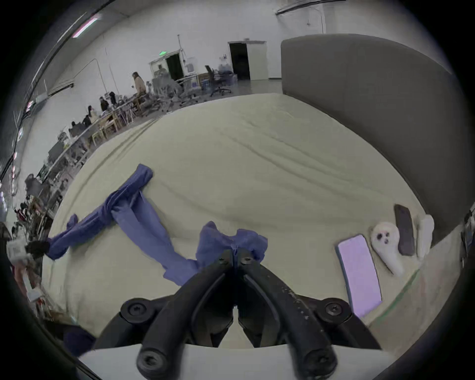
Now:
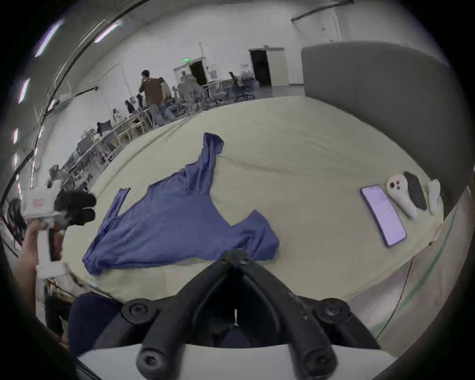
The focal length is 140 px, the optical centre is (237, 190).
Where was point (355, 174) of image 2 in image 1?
[334, 217]
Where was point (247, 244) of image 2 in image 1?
hidden
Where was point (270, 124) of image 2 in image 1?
[234, 135]
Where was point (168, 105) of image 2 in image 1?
[142, 100]
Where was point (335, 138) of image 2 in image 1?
[312, 157]
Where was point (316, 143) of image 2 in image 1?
[288, 165]
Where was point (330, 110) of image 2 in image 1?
[309, 113]
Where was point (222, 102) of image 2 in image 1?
[196, 97]
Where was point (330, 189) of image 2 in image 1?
[296, 246]
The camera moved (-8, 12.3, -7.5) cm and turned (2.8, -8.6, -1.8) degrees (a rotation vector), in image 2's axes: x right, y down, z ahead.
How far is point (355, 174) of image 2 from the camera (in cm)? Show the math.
In image 1: (334, 217)
Lens distortion: too large to triangulate
Estimated depth ≈ 29.8 cm
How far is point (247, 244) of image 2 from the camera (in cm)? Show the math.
In image 1: hidden, so can't triangulate
Estimated depth ≈ 24.2 cm
